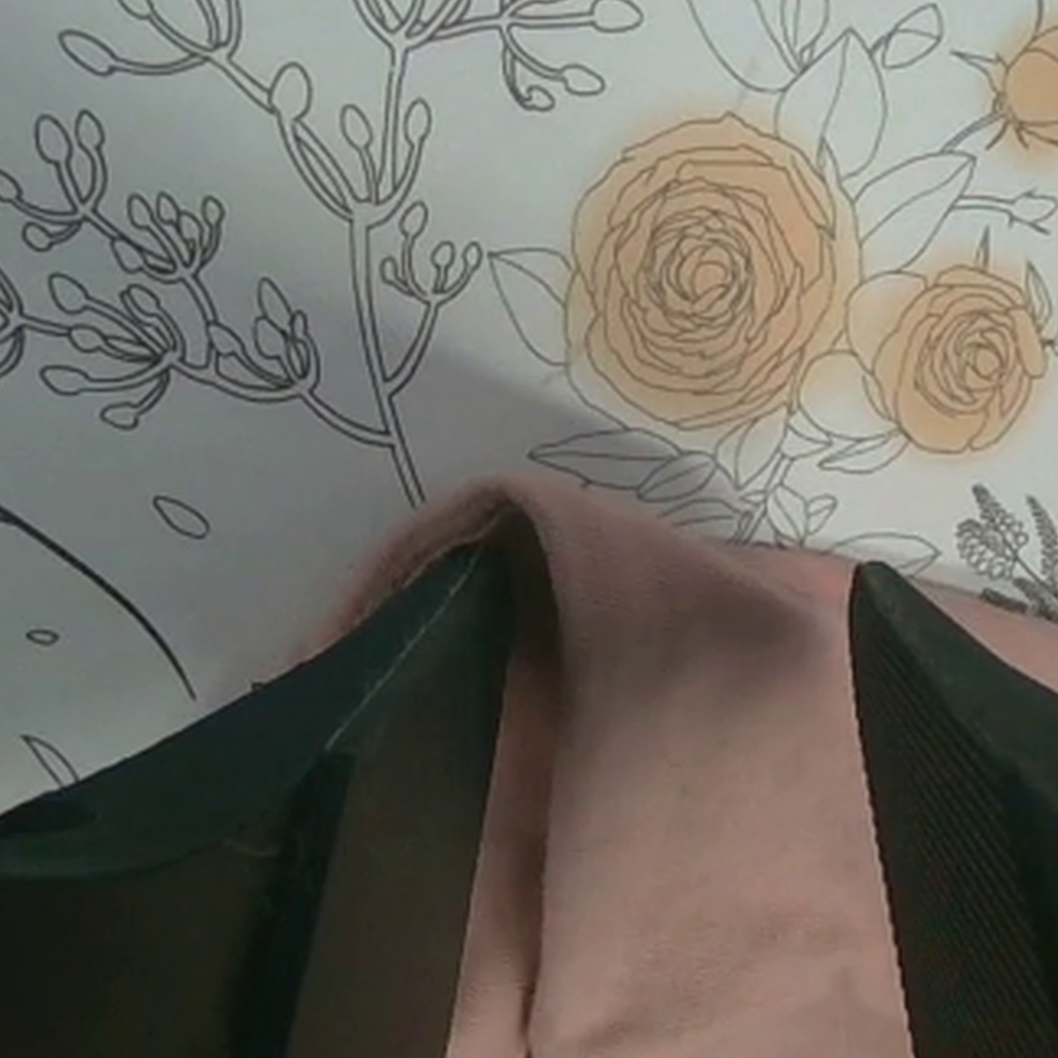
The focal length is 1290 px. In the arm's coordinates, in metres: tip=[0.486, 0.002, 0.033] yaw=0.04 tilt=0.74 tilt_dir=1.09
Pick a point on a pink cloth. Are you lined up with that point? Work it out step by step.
Pink cloth: pixel (680, 1030)
Where the gripper would land if lowered vertically: (664, 581)
Error right in the picture ≈ 0.005 m
Error up in the picture ≈ -0.067 m
Picture right, in the arm's axes = (cos(yaw), sin(yaw)) = (cos(0.04), sin(0.04)) = (0.999, 0.040)
Picture up, in the arm's axes = (-sin(yaw), cos(yaw)) = (-0.040, 0.999)
Move = error right × picture right + error up × picture up = 0.005 × (0.999, 0.040) + (-0.067) × (-0.040, 0.999) = (0.008, -0.067) m
Goal = tip + move = (0.486, 0.002) + (0.008, -0.067) = (0.494, -0.065) m
Length of the move = √(0.008² + (-0.067)²) = 0.067 m
Lined up (within 0.02 m)? 0.067 ≥ 0.02, so no
